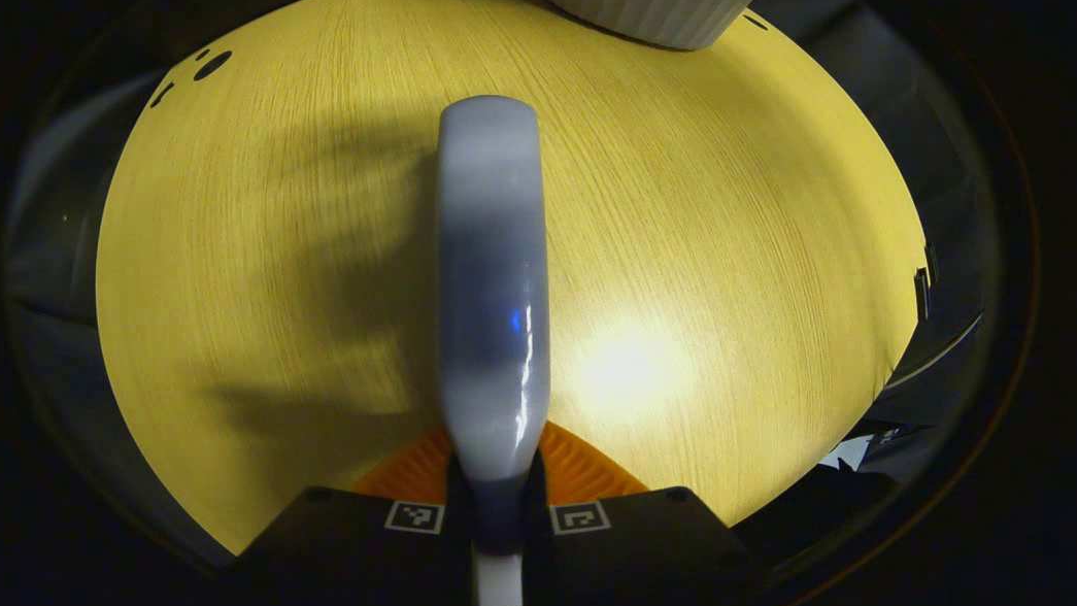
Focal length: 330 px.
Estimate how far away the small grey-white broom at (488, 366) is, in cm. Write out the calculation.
Actual size: about 3.9 cm
Edges: (439, 368), (550, 365)
Size in pixels = sqrt((550 - 439)^2 + (368 - 365)^2) = 111 px
Depth = focal length * actual size / size in pixels = 330 * 3.9 / 111 = 11.6 cm
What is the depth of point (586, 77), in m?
0.18
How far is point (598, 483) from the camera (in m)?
0.08
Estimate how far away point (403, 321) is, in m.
0.15
